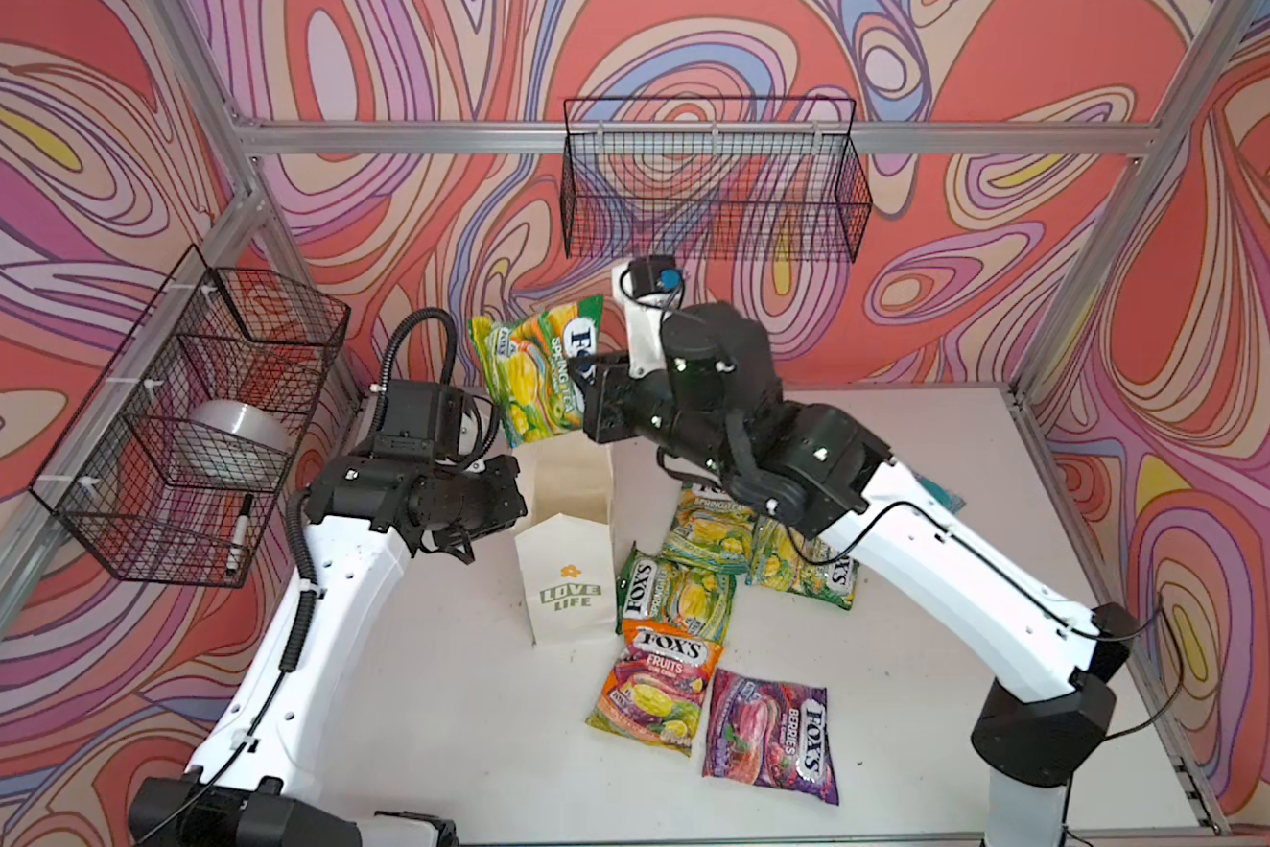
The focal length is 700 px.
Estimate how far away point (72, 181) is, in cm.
67.3
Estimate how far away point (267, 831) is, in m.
0.378
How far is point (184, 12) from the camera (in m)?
0.798
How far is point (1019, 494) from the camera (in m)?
1.110
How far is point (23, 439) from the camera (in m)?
0.623
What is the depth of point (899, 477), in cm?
47.6
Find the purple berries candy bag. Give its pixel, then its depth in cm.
(766, 734), 82.7 cm
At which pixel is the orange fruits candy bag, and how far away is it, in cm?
(655, 688), 85.9 cm
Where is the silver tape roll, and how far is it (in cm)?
(238, 418), 75.2 cm
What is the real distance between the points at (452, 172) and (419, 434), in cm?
55.9
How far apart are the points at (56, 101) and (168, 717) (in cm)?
64.8
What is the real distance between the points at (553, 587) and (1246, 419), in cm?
81.8
